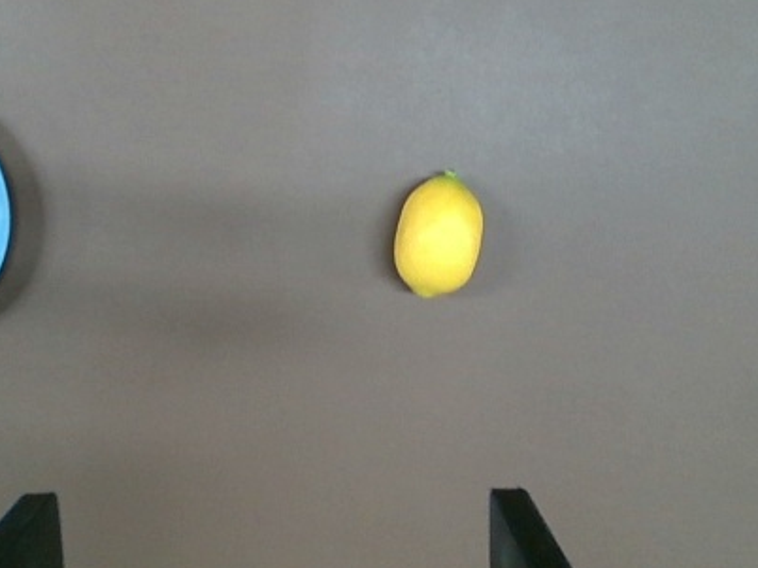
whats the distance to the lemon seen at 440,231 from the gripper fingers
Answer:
36.8cm
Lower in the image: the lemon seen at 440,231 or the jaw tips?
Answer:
the jaw tips
